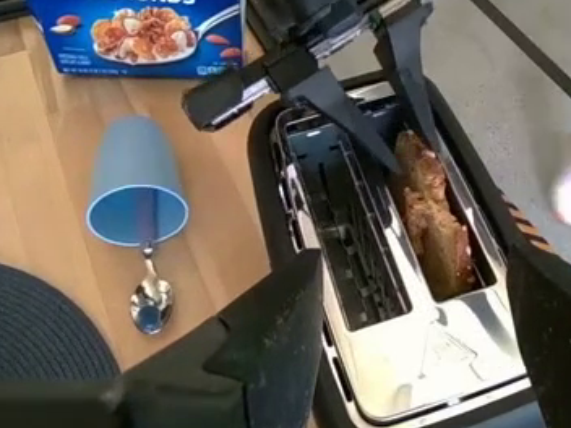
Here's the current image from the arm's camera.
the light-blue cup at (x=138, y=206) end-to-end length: 4 inches
